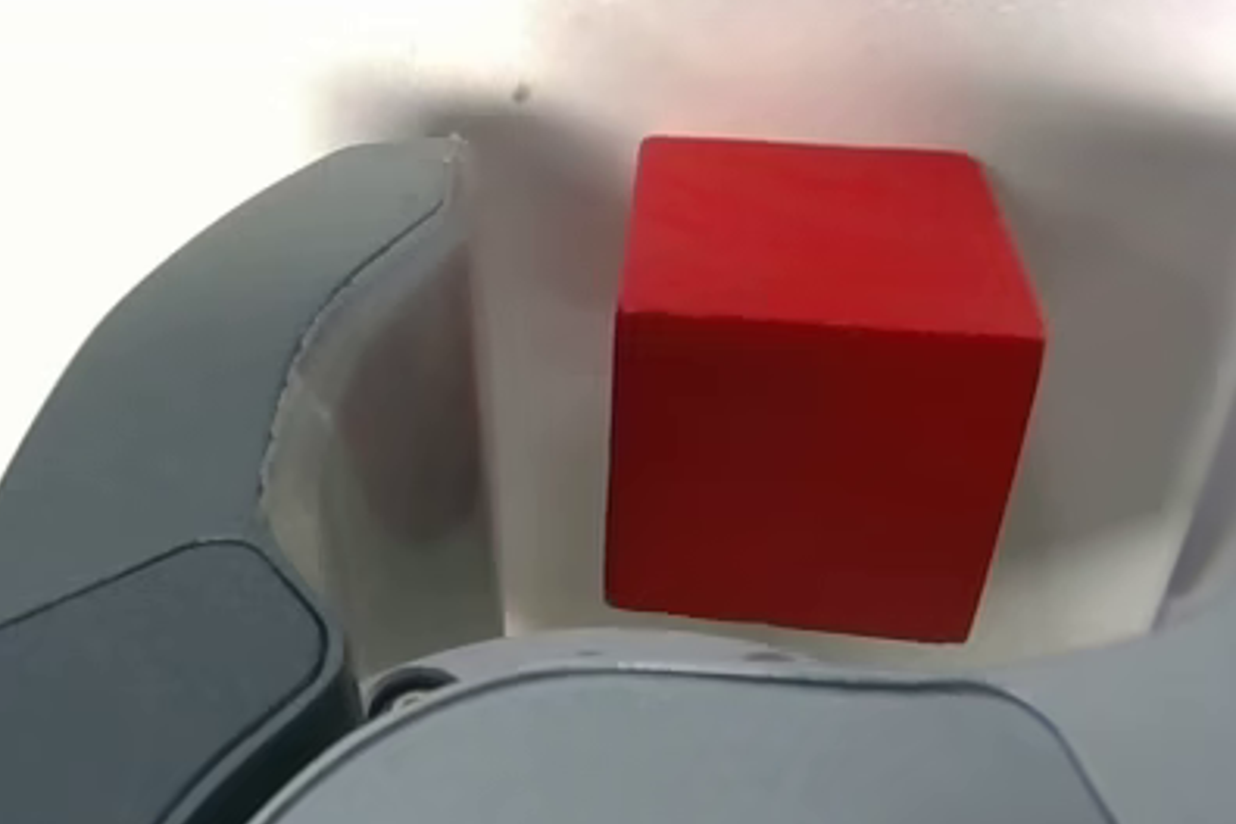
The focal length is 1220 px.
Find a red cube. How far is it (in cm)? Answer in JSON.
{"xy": [825, 323], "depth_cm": 11.2}
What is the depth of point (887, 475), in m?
0.117
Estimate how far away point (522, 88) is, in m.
0.150
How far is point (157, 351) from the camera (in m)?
0.094
